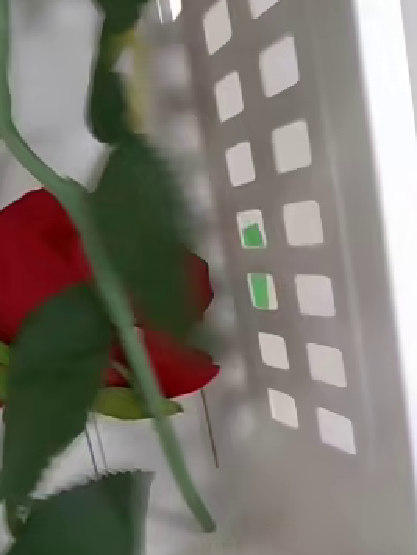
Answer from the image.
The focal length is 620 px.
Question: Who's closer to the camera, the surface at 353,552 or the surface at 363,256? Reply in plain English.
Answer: Between the surface at 363,256 and the surface at 353,552, the nearer to the camera turns out to be the surface at 363,256.

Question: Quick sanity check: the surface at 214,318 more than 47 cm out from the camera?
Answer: No

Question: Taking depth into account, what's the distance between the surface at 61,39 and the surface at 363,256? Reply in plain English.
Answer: The surface at 61,39 and the surface at 363,256 sit about 14.2 cm from each other.

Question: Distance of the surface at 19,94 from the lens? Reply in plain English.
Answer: The surface at 19,94 sits 23.7 cm from the camera.

